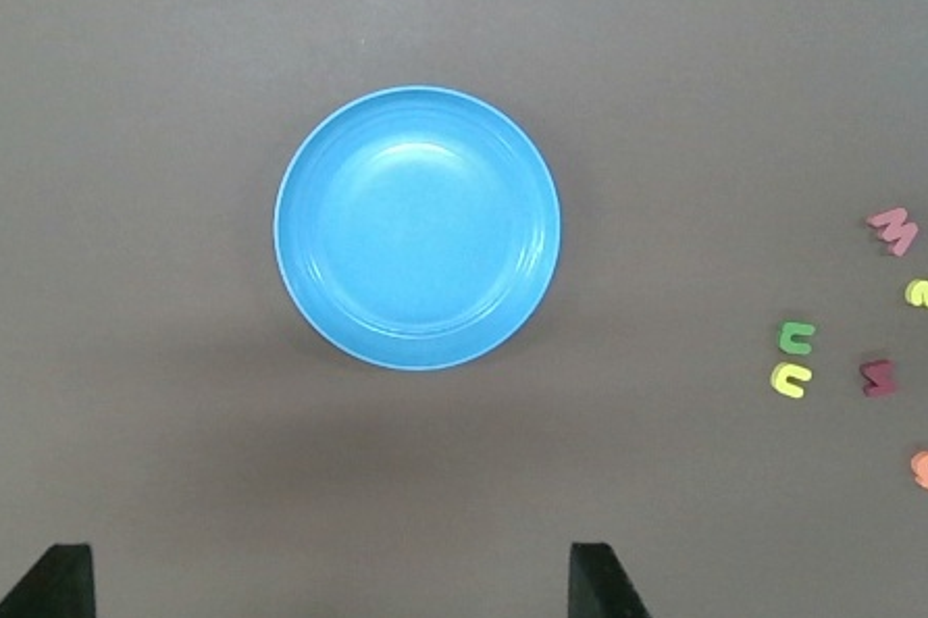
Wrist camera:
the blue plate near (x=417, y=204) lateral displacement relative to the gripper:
Right by 0.032 m.
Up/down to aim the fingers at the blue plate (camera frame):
Up.
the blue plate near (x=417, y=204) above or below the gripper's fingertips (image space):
Above.
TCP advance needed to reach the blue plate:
0.417 m.
